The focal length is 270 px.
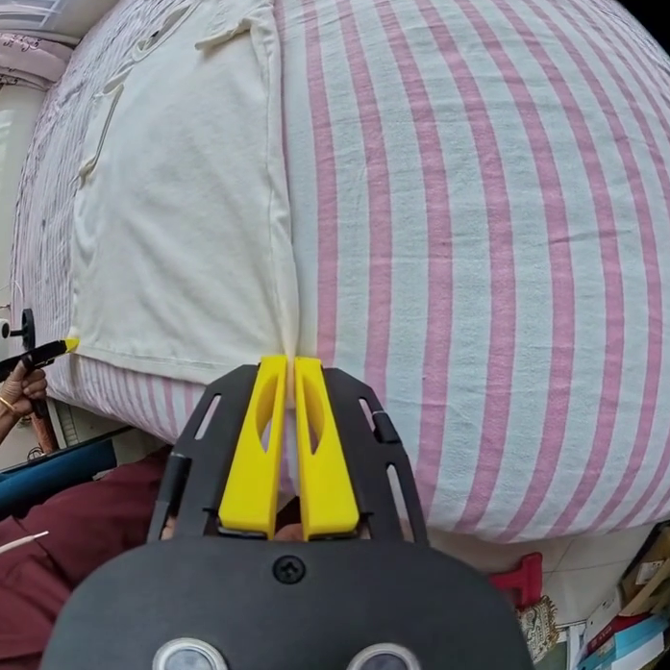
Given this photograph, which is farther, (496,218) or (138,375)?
(138,375)

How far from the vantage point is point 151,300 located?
246mm

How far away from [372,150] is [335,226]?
0.059 meters

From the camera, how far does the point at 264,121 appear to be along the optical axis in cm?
17.9

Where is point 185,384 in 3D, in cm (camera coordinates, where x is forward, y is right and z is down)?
(23.0, -14.5, 4.7)

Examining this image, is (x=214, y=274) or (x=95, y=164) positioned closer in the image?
(x=214, y=274)

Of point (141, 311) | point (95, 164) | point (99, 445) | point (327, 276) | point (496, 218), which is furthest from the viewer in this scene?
point (99, 445)

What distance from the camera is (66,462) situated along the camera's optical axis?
50.5cm

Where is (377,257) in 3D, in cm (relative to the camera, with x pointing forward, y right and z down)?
(16.4, 2.7, -4.8)

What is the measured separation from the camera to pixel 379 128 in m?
0.156

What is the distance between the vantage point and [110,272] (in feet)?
0.942

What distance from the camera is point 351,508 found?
60 millimetres

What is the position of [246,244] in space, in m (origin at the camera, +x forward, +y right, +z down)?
(0.195, -0.066, -0.071)

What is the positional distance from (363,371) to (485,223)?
11.6 centimetres

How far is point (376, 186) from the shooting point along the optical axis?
0.161m

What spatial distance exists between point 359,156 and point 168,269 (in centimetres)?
20.2

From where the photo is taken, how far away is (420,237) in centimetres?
15.4

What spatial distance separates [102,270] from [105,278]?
0.020 metres

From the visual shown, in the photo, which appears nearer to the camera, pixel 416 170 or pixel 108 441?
pixel 416 170

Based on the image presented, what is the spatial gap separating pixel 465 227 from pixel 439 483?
0.500 ft

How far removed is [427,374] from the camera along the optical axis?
0.503ft

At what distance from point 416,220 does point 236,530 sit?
17.1cm

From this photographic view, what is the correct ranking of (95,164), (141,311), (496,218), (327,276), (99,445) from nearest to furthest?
(496,218) < (327,276) < (141,311) < (95,164) < (99,445)
